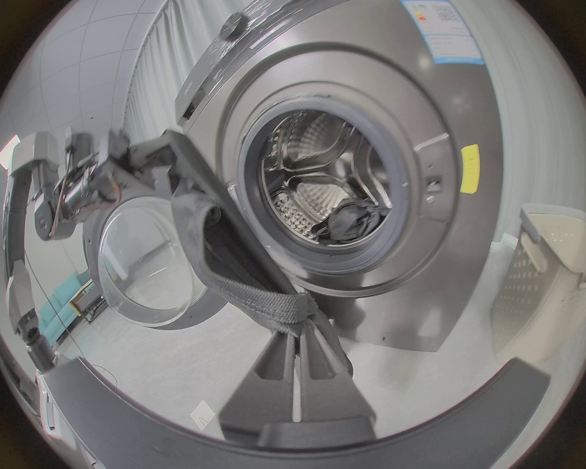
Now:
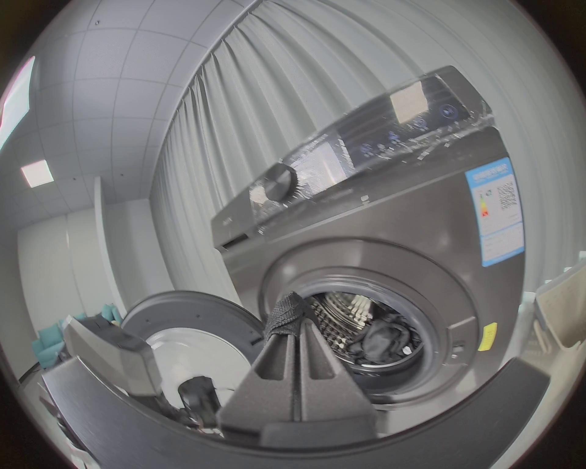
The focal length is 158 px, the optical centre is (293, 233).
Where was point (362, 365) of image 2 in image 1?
[327, 245]
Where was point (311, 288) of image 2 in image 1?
[262, 119]
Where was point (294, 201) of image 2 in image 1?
[244, 35]
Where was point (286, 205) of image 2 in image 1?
[237, 41]
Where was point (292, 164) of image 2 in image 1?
[245, 13]
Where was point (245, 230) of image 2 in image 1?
[202, 84]
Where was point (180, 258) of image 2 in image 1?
hidden
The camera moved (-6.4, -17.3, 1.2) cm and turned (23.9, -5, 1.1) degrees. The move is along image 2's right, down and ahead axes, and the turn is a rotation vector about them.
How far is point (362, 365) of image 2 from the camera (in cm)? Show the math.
Match in image 1: (327, 245)
Lens distortion: too large to triangulate
Depth ~ 32.8 cm
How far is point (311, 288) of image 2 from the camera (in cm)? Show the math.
Match in image 1: (262, 119)
Lens distortion: too large to triangulate
Depth ~ 26.9 cm
